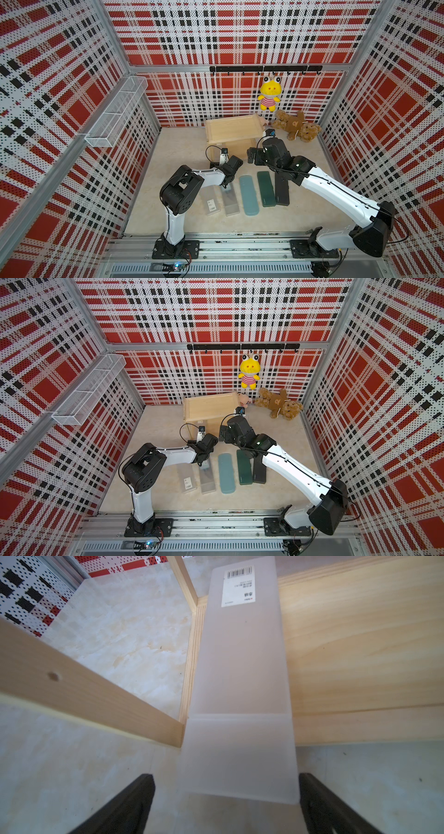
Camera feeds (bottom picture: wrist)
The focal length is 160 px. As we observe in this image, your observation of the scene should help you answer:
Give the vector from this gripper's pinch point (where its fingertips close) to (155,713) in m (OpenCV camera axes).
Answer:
(-0.044, -0.038, 0.004)

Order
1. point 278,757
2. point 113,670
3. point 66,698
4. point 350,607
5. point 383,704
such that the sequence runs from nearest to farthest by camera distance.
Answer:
point 66,698
point 278,757
point 383,704
point 350,607
point 113,670

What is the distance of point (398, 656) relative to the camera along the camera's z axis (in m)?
0.123

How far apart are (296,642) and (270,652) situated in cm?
5.3

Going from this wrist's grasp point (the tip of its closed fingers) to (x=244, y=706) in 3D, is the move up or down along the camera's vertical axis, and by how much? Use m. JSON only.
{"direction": "up", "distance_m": 0.042}

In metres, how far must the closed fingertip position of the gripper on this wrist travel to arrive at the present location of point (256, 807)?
0.050

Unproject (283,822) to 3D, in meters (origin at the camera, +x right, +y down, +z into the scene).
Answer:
(0.044, 0.089, 0.115)

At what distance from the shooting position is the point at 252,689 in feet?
0.360

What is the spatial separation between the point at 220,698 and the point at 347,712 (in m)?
0.096

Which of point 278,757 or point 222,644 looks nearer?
point 278,757

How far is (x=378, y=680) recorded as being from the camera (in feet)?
0.396

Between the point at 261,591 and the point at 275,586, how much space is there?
0.043 feet

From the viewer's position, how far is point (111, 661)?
236 millimetres

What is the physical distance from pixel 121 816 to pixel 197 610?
20.0 cm

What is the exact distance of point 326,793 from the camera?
0.075m

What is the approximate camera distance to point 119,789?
153mm

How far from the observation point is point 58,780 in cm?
17.4

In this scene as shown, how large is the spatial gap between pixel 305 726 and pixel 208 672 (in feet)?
0.267

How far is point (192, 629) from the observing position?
203 mm

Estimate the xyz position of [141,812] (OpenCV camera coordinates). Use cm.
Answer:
(-4.7, 6.3, 8.8)

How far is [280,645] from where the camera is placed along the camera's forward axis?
11.9cm

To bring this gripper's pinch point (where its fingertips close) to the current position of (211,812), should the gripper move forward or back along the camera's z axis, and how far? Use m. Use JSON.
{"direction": "forward", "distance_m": 0.033}

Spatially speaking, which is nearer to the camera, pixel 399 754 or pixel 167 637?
pixel 399 754

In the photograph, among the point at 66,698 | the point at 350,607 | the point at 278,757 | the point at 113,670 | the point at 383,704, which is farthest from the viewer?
the point at 113,670

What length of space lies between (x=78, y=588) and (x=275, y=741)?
0.551 m

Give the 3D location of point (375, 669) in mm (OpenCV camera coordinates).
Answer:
(121, -18, 125)
